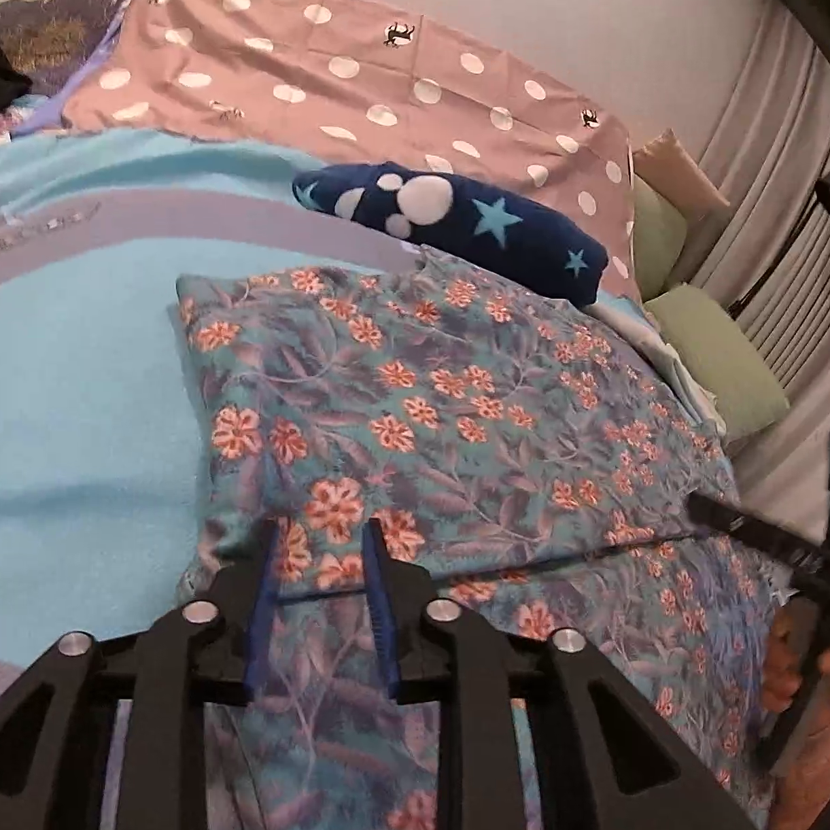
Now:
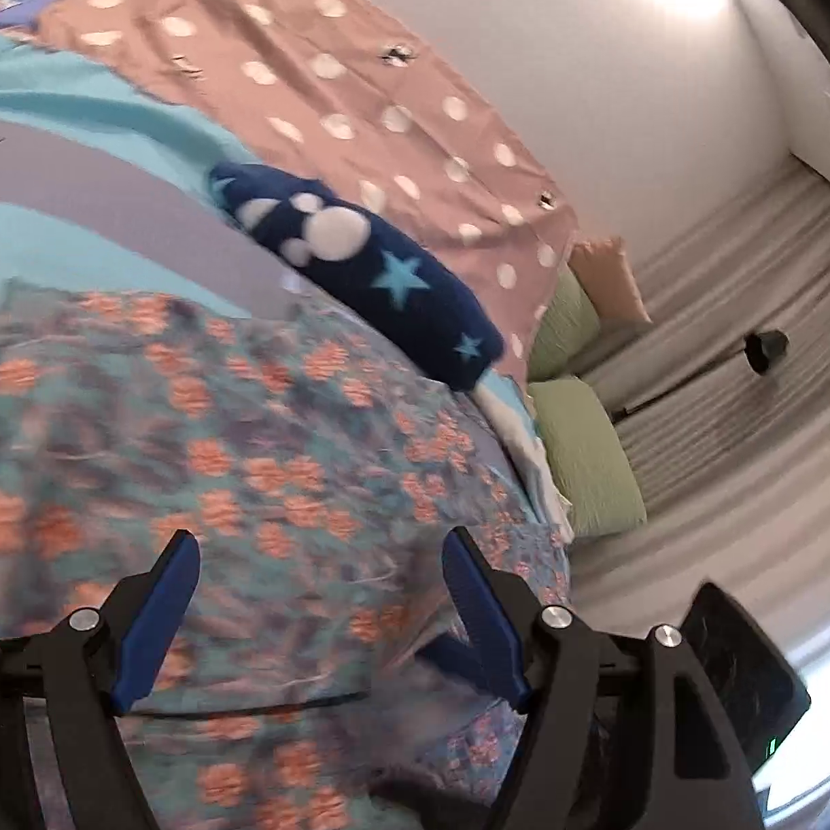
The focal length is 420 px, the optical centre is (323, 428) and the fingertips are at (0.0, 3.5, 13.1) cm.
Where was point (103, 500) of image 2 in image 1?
[323, 413]
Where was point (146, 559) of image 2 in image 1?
[369, 454]
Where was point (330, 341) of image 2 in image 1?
[459, 278]
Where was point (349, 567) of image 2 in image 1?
[539, 449]
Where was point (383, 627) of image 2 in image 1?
[581, 498]
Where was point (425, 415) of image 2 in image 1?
[561, 326]
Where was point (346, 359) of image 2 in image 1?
[477, 290]
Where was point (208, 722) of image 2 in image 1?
[454, 583]
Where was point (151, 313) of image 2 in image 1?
[307, 281]
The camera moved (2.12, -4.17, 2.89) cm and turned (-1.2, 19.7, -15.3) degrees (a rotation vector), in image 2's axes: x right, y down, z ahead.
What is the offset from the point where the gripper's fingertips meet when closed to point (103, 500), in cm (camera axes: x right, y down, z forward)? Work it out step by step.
In image 1: (323, 413)
Lens distortion: large, but it mostly cancels out here
Without the rotation = (323, 413) rotated by (1.2, -19.7, 15.3) degrees = (180, 383)
Parallax in y = 383 - 500 = -117 px
Pixels from centre = 383 - 428 = -45 px
Depth = (focal length · move down - pixels from centre · move ahead) / parallax = (420 · (-4.17) - (-45) · 2.89) / (-117) = (-1751.4 - (-130.05)) / (-117) = -1621.35 / (-117) = 13.9 cm
Right of the camera ≈ -8.2 cm
Down from the camera ≈ 2.6 cm
From the fingertips = (right, down, depth) - fingertips = (-8.2, 2.6, 13.9) - (0.0, 3.5, 13.1) = (-8.2, -0.9, 0.8) cm
Would the fingertips close on that exact spot? no
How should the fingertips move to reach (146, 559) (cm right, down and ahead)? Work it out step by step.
In image 1: (369, 454)
Lens distortion: too large to triangulate
Estimated depth ≈ 13.0 cm
Right of the camera ≈ -6.1 cm
Down from the camera ≈ 4.5 cm
From the fingertips = (right, down, depth) - fingertips = (-6.1, 4.5, 13.0) - (0.0, 3.5, 13.1) = (-6.1, 1.0, -0.1) cm
Would the fingertips close on that exact spot? no
